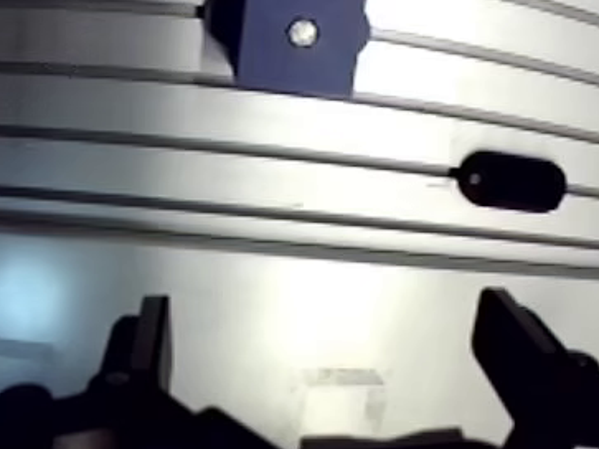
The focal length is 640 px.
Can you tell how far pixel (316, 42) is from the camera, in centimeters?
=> Around 37.9 centimeters.
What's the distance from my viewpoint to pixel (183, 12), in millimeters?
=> Looks like 431 millimeters.
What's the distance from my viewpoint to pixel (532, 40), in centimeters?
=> It's 46.9 centimeters away.
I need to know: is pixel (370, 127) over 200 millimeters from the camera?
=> yes
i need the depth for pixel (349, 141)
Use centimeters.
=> 48.4 centimeters, roughly.
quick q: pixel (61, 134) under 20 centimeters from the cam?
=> no
